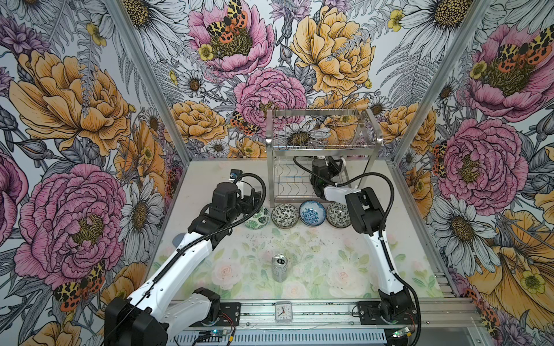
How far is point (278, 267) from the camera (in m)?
0.72
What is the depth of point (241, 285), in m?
0.81
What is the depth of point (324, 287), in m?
0.82
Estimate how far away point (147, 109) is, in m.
0.90
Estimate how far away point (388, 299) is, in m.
0.67
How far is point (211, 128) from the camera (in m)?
1.10
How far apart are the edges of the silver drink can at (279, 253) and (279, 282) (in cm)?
12.7
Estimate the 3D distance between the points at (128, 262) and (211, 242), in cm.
48.8
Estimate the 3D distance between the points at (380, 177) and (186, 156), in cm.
99.8
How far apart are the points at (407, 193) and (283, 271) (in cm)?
80.4
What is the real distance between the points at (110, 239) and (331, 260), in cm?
77.8
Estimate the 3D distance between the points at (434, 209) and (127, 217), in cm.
125.3
